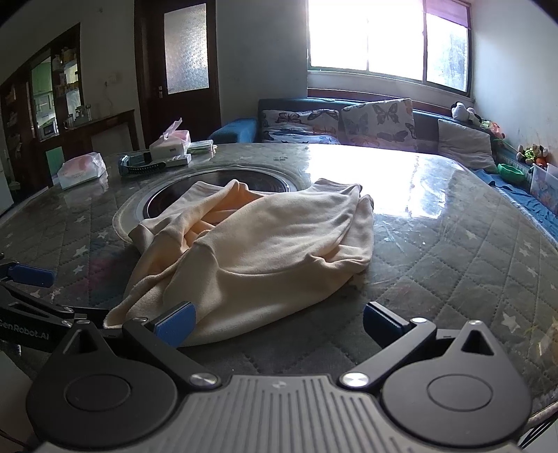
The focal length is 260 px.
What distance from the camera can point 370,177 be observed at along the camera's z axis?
457 mm

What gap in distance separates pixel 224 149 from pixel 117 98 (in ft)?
7.95

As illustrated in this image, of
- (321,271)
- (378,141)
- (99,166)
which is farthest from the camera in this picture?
(378,141)

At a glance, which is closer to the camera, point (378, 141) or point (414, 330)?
point (414, 330)

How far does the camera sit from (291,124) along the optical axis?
6.154ft

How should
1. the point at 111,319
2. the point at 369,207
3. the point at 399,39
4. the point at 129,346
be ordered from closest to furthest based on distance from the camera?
the point at 129,346 → the point at 111,319 → the point at 369,207 → the point at 399,39

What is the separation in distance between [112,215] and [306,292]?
33.8 cm

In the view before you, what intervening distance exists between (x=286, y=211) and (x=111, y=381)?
0.815 ft

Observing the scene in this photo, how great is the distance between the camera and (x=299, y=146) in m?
0.65

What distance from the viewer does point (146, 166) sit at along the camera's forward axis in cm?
50.7

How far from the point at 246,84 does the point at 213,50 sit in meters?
0.51

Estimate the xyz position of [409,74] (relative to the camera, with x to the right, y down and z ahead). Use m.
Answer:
(1.528, -1.968, 2.271)

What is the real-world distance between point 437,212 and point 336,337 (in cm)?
28.5

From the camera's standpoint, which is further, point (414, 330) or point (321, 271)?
point (321, 271)

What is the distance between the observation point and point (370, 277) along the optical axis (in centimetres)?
23.4

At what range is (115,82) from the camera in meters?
1.91

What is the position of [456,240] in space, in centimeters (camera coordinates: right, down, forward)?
(23.1, -0.2, 28.0)

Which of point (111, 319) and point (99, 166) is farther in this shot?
point (99, 166)

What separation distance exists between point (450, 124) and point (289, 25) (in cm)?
164.2

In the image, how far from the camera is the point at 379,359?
64 mm

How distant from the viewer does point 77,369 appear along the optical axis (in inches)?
1.86

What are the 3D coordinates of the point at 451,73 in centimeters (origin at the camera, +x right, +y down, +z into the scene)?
(212.1, -208.1, 213.0)

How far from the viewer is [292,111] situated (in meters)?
1.93
